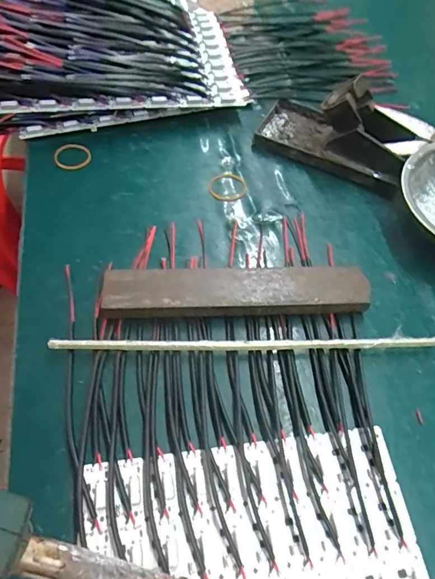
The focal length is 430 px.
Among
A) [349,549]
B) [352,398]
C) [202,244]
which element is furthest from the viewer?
[202,244]

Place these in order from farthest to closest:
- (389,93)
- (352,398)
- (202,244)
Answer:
(389,93) → (202,244) → (352,398)

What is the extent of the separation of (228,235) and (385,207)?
0.154 m

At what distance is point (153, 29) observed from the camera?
48.4cm

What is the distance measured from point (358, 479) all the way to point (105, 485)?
159 mm

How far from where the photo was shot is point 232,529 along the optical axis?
257 millimetres

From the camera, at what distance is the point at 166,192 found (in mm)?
400

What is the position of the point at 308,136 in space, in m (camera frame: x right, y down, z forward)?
(0.095, -0.158, 0.445)

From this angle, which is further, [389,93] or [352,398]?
[389,93]

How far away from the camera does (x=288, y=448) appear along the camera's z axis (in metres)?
0.280

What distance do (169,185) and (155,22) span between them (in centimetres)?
22.9

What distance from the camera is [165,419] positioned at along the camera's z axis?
0.288m

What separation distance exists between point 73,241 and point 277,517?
0.844 feet

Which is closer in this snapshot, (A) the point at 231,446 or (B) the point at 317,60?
(A) the point at 231,446

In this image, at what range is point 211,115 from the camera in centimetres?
45.4

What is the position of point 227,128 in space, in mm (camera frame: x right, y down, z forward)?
(11, -168, 450)

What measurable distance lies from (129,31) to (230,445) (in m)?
0.435

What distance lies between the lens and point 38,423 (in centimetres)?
28.3

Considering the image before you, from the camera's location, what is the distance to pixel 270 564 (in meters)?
0.248

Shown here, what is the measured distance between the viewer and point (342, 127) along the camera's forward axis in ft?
1.303

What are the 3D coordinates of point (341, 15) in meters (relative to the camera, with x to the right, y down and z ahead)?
(0.161, -0.356, 0.560)

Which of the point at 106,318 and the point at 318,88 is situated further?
the point at 318,88

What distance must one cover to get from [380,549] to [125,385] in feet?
0.620
